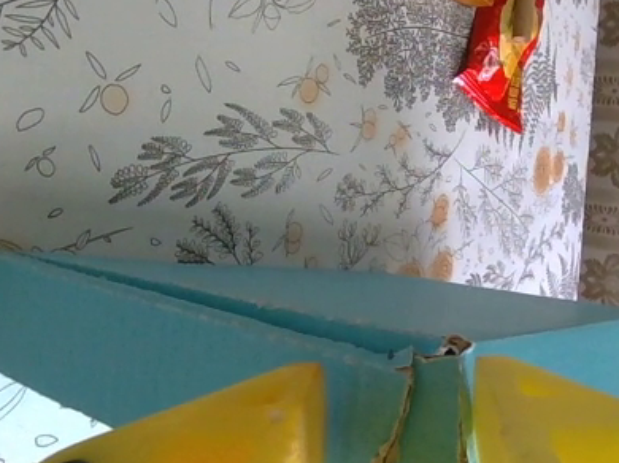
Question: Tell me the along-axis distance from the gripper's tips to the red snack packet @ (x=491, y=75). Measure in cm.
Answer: Around 29.8 centimeters to go.

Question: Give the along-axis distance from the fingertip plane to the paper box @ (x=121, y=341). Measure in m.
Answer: 0.025 meters from the fingertips.

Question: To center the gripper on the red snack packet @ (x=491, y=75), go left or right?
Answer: Right, no doubt.

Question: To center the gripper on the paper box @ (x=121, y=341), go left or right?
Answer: Left.

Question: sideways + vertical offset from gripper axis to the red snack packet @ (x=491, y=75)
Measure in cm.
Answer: You'd move 6.0 centimeters right and 4.5 centimeters down.

